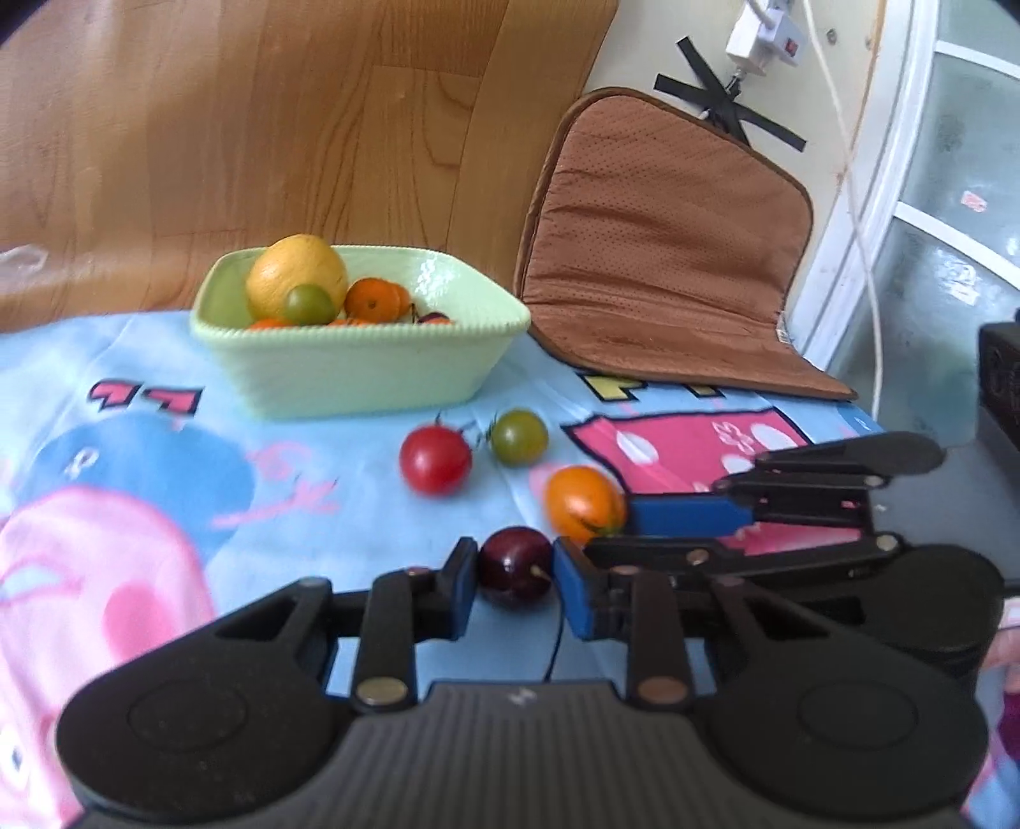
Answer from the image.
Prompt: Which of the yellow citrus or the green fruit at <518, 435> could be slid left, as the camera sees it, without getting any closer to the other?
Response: the yellow citrus

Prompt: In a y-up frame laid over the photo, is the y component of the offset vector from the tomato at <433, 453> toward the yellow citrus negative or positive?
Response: positive

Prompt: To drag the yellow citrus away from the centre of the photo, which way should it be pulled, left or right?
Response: left

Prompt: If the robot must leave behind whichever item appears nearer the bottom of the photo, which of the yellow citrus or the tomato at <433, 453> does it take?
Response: the yellow citrus

